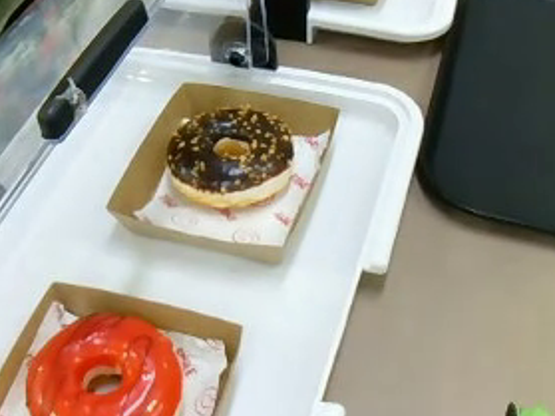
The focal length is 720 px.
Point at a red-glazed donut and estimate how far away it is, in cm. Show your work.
Pixel: (98, 347)
Edge pixels: (29, 378), (182, 395)
Span in pixels = sqrt((182 - 29)**2 + (395 - 378)**2) = 154 px
Physical span ~ 8.9 cm
Distance = focal length * physical span / span in pixels = 720 * 8.9 / 154 = 41.6 cm
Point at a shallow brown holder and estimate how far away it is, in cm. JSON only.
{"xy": [305, 118], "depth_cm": 55.5}
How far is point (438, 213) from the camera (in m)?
0.51
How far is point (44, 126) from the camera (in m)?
0.30
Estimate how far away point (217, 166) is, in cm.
51.2
